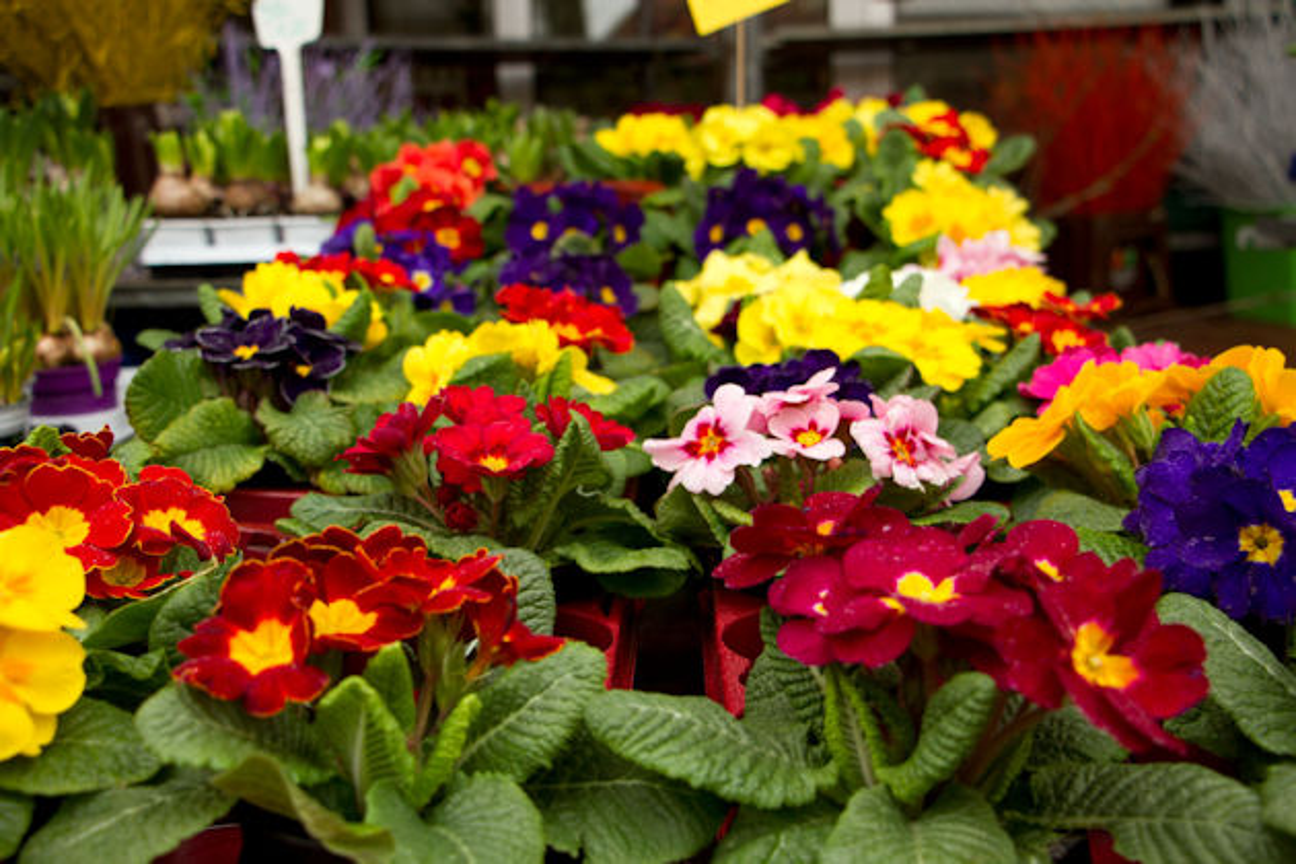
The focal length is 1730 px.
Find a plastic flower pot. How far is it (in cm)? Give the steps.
Pixel: (731, 646)
Endpoints: (727, 710), (735, 591)
Apparent size = sqrt((735 - 727)**2 + (710 - 591)**2) = 119 px
Actual size ~ 5.0 cm
Depth = focal length * actual size / apparent size = 1730 * 5.0 / 119 = 72.7 cm
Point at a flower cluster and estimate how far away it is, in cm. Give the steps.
Pixel: (976, 607)
Endpoints: (733, 537), (1202, 673)
Apparent size = sqrt((1202 - 733)**2 + (673 - 537)**2) = 488 px
Actual size ~ 15.9 cm
Depth = focal length * actual size / apparent size = 1730 * 15.9 / 488 = 56.4 cm
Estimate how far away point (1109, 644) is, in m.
0.553
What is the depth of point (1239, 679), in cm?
59.9
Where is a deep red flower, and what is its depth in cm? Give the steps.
Pixel: (805, 533)
Endpoints: (716, 568), (902, 513)
Apparent size = sqrt((902 - 716)**2 + (568 - 513)**2) = 194 px
Actual size ~ 6.9 cm
Depth = focal length * actual size / apparent size = 1730 * 6.9 / 194 = 61.5 cm
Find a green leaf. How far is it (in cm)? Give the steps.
Pixel: (704, 747)
Endpoints: (589, 706), (819, 788)
Apparent size = sqrt((819 - 589)**2 + (788 - 706)**2) = 244 px
Actual size ~ 8.3 cm
Depth = focal length * actual size / apparent size = 1730 * 8.3 / 244 = 58.8 cm
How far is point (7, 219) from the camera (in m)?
0.963
